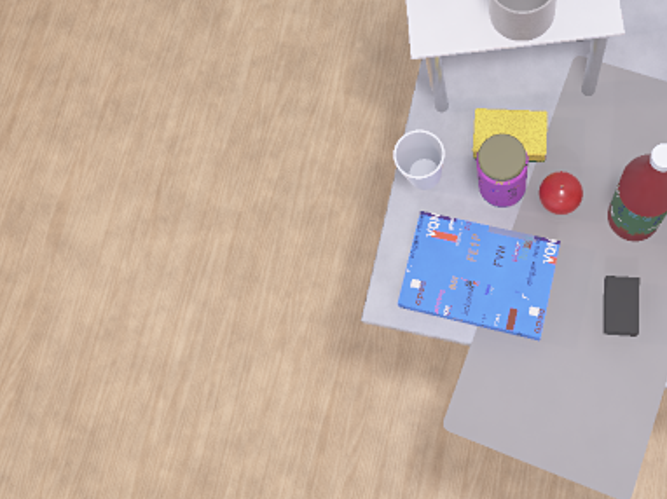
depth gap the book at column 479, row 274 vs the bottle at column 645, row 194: 0.6 ft
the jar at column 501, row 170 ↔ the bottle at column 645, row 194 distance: 0.6 ft
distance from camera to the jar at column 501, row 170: 4.3 ft
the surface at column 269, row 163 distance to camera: 7.2 ft
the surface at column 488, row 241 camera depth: 4.7 ft
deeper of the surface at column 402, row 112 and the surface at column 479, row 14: The surface at column 402, row 112
